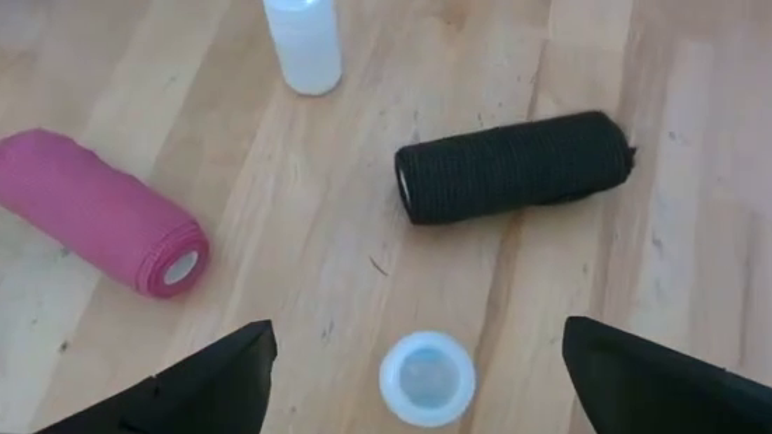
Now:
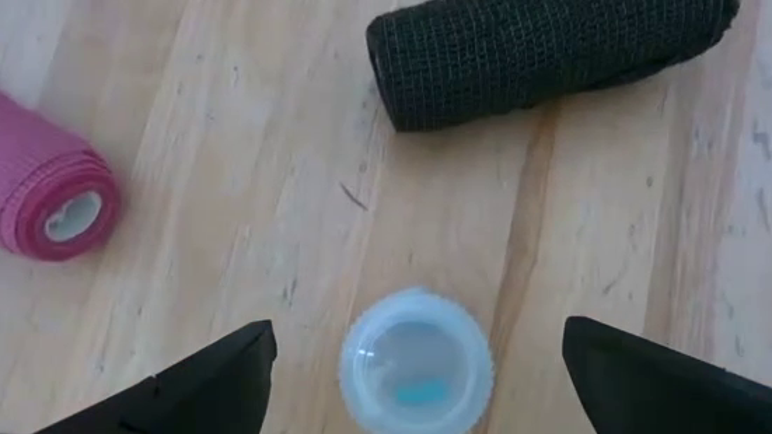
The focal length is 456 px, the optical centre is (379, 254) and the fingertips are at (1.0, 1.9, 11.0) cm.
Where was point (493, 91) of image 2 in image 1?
[479, 201]
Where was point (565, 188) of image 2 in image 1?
[526, 269]
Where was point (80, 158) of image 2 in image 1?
[192, 227]
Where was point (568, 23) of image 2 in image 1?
[527, 163]
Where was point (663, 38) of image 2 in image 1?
[588, 179]
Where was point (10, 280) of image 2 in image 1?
[117, 311]
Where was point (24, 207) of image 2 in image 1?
[158, 261]
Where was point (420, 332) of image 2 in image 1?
[429, 358]
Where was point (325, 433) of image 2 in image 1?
out of view
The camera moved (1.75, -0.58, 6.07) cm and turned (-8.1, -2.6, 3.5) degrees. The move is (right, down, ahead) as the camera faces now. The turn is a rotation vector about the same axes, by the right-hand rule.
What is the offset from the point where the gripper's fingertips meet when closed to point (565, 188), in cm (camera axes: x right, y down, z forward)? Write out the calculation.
In image 1: (526, 269)
Lens distortion: small
Without the rotation = (526, 269) rotated by (8.1, 2.6, -3.5) degrees = (549, 194)
Shift in x = 549 - 565 = -16 px
Pixels from centre = 549 - 379 = 170 px
Depth = (focal length * move right - pixels from centre * move ahead) / shift = (456 * 1.75 - 170 * 6.07) / (-16) = (798 - 1031.9) / (-16) = -233.9 / (-16) = 14.6 cm
Right of the camera = (x - centre x) * depth / focal length = (565 - 379) * 14.6 / 456 = 6.0 cm
Down from the camera = (y - centre y) * depth / focal length = (188 - 254) * 14.6 / 456 = -2.1 cm
Offset = (right, down, depth) - fingertips = (6.0, -2.1, 14.6) - (1.0, 1.9, 11.0) = (5.0, -4.0, 3.6) cm
Would the fingertips close on that exact spot? no
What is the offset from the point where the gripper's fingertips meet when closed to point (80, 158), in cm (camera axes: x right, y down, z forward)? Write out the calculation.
In image 1: (192, 227)
Lens distortion: small
Without the rotation = (192, 227) rotated by (8.1, 2.6, -3.5) degrees = (210, 173)
Shift in x = 210 - 80 = 130 px
Pixels from centre = 210 - 379 = -169 px
Depth = (focal length * move right - pixels from centre * move ahead) / shift = (456 * 1.75 - (-169) * 6.07) / 130 = (798 - (-1025.83)) / 130 = 1823.83 / 130 = 14.0 cm
Right of the camera: about -9.3 cm
Down from the camera: about -3.0 cm
Offset = (right, down, depth) - fingertips = (-9.3, -3.0, 14.0) - (1.0, 1.9, 11.0) = (-10.3, -4.9, 3.0) cm
Would the fingertips close on that exact spot? no
